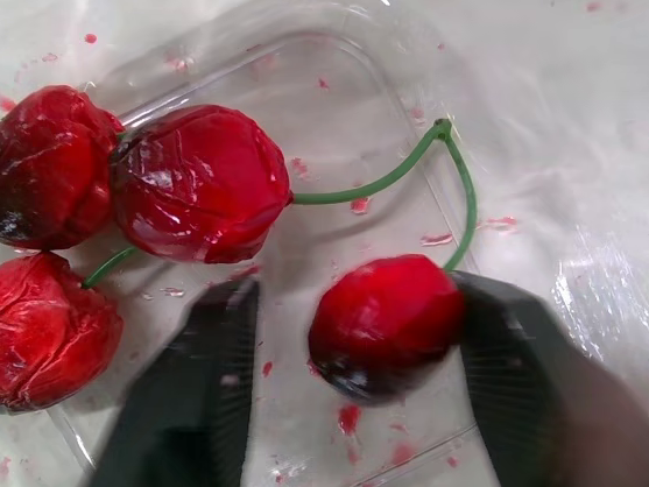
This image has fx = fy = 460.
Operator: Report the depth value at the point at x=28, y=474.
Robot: Roughly 4.5in.
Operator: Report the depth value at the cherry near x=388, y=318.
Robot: Roughly 3.1in.
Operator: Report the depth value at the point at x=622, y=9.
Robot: Roughly 4.1in.
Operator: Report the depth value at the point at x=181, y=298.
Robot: Roughly 4.3in.
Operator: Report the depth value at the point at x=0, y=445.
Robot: Roughly 4.4in.
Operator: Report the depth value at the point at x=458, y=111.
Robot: Roughly 4.3in.
